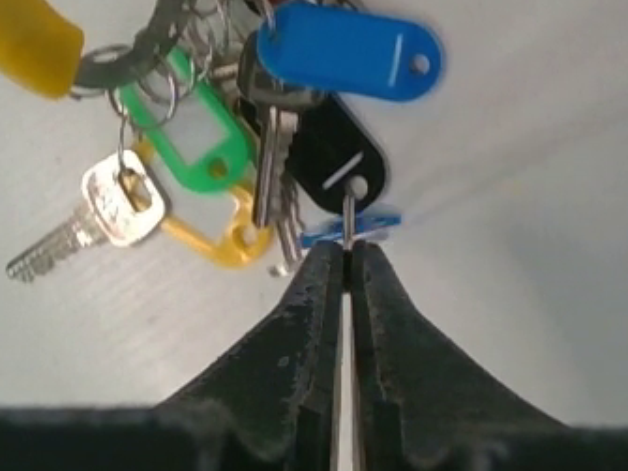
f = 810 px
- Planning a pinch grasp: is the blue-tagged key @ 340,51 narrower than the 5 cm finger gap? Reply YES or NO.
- YES
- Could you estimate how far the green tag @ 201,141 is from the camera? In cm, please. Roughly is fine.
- 22 cm
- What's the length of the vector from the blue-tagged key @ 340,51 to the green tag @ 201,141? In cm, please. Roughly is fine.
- 5 cm
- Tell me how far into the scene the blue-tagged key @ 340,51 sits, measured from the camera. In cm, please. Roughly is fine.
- 21 cm
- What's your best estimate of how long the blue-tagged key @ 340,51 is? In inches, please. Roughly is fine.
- 2 in
